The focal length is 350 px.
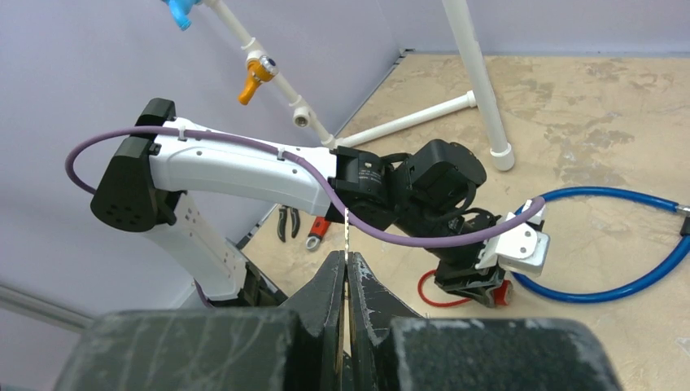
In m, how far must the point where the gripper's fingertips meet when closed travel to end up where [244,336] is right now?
0.118

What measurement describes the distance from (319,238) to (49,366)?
2.065 feet

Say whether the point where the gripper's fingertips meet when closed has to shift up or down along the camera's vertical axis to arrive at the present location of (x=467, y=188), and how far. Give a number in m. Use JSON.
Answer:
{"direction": "up", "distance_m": 0.038}

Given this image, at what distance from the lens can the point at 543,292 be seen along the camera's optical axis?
464 millimetres

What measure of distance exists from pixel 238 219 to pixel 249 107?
0.916 ft

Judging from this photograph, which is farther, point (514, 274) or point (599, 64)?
point (599, 64)

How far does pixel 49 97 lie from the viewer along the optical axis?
1.955 ft

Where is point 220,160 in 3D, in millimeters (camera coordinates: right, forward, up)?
(-127, 340, 38)

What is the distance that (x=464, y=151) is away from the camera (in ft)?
1.207

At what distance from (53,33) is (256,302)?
0.559 meters

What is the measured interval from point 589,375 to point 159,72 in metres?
0.816

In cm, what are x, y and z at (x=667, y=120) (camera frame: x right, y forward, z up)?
(47.5, 52.5, 12.0)

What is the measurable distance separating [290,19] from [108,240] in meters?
0.628

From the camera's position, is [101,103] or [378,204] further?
[101,103]

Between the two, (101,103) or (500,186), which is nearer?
(500,186)

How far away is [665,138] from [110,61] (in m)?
0.922

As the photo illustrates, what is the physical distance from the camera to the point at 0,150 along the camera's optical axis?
22.69 inches

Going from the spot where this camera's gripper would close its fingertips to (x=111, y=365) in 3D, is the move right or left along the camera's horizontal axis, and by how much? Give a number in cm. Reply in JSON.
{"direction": "left", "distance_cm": 1.8}

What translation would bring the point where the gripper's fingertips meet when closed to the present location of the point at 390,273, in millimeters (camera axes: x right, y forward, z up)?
(68, 458, -98)

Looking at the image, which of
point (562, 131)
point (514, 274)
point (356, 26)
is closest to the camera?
point (514, 274)

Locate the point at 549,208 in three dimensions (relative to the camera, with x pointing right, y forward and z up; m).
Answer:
(0.301, 0.534, -0.013)

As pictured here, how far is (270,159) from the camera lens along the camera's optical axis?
0.356 m

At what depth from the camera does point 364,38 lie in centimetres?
97.5

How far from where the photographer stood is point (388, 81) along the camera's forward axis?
96.4 cm

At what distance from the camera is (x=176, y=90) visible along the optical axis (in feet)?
2.360

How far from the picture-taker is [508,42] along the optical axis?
796 millimetres

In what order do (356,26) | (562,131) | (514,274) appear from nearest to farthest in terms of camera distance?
(514,274), (562,131), (356,26)
